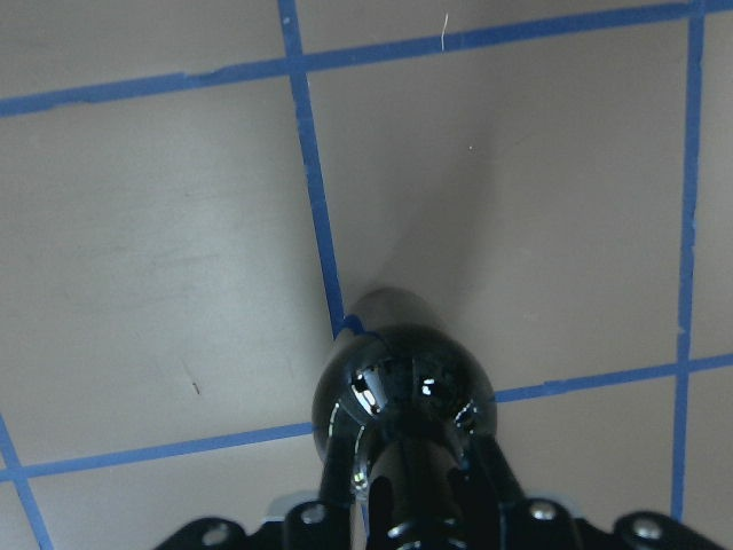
The point at (x=75, y=348) appears at a camera distance of 0.350 metres.
When the point at (x=204, y=295) and the point at (x=486, y=446) are compared by camera distance, the farther is the point at (x=204, y=295).
The distance separating the point at (x=211, y=525) and the point at (x=290, y=496) is roughly 0.310 metres.
The front-to-back separation from the point at (x=211, y=525) back to the point at (x=426, y=136) is 0.221 metres.
